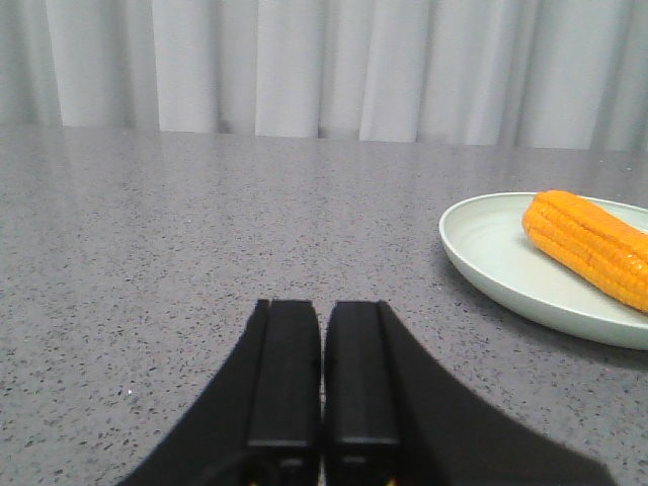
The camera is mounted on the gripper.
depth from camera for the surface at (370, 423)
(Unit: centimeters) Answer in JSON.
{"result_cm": 7.9}
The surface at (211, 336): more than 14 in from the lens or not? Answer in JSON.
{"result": false}
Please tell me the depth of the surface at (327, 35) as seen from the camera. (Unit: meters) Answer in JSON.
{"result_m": 0.672}
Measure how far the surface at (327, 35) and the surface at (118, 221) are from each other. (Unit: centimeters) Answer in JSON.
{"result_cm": 40.1}
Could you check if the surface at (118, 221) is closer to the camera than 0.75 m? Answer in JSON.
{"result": true}
